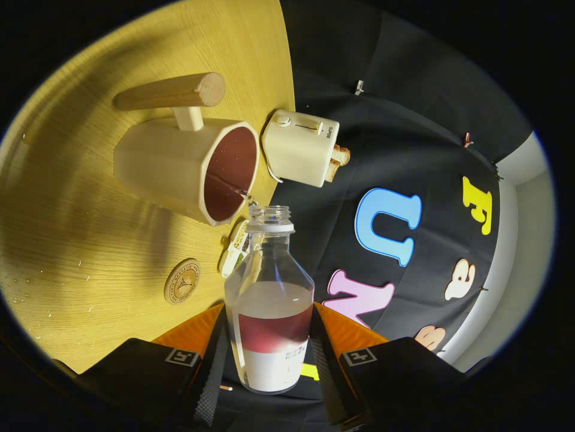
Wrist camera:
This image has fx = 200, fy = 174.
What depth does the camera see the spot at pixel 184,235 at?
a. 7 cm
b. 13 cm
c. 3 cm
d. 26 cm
d. 26 cm
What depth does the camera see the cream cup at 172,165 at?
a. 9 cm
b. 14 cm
a. 9 cm
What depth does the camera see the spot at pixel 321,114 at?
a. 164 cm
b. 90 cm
b. 90 cm
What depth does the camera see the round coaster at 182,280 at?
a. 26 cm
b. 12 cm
a. 26 cm
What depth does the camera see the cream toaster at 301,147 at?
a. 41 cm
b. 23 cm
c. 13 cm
a. 41 cm
